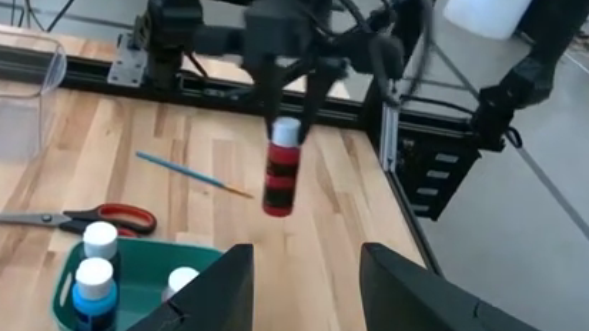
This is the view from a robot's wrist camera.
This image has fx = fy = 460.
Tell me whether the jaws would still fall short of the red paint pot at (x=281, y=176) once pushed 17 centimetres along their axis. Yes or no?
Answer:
yes
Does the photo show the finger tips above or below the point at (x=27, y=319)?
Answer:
above
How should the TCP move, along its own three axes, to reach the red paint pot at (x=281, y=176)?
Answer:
right: 0.2 centimetres; down: 9.8 centimetres; forward: 33.7 centimetres
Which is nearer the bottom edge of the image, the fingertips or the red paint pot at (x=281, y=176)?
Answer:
the fingertips
